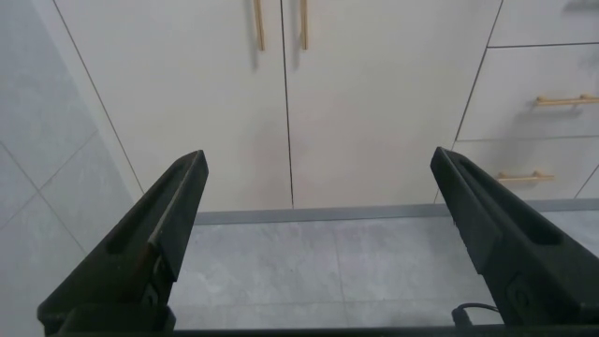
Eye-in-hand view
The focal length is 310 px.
Pixel [218, 89] lies at roughly 0.651 metres from the camera.
The distance from the camera to pixel [80, 158] is 0.634 metres.
Pixel [586, 97] has a depth from the camera of 0.702 metres.
Pixel [317, 165] lies at roughly 0.801 metres from the camera.
The range from the camera to pixel [425, 19] is 0.574 metres.
